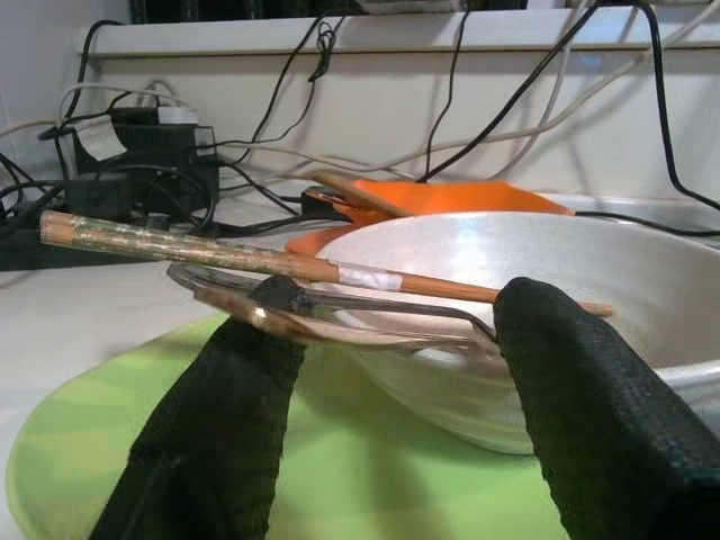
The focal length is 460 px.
how far away is point (507, 361) from the camera in this shot
Answer:
It's 9.5 cm away.
how far apart point (507, 361) and point (659, 410)
Answer:
Around 3.8 cm.
Which of these is closer to the viewer: point (108, 29) or point (248, 231)?
Answer:
Pretty sure it's point (248, 231).
depth of point (683, 289)
Answer:
About 19.1 cm.
farther from camera: point (659, 410) or point (174, 358)?
Answer:
That's point (174, 358).
how far away is point (683, 289) from point (248, 231)
Answer:
That's roughly 41.2 cm.
Can you tell how far point (585, 403) is from the camera?
Answer:
Looks like 6.3 cm.
